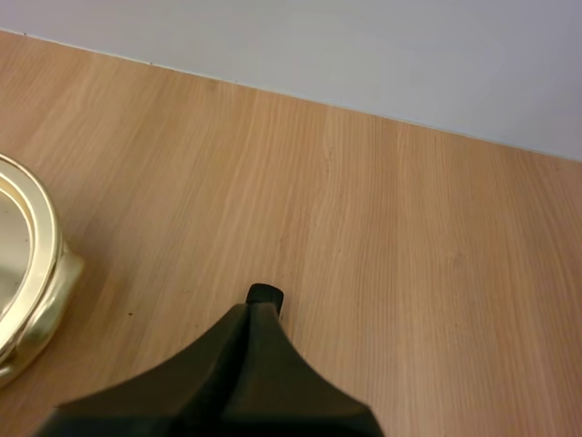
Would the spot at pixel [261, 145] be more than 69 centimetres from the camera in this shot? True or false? false
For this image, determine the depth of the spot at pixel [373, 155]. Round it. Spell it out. thirty-seven centimetres
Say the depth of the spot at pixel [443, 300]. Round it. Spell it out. thirty centimetres
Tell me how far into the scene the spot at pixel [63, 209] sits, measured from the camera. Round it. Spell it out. twenty-nine centimetres
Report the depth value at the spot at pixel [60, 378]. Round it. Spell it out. twenty-three centimetres
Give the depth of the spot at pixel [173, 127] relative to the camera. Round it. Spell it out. thirty-five centimetres
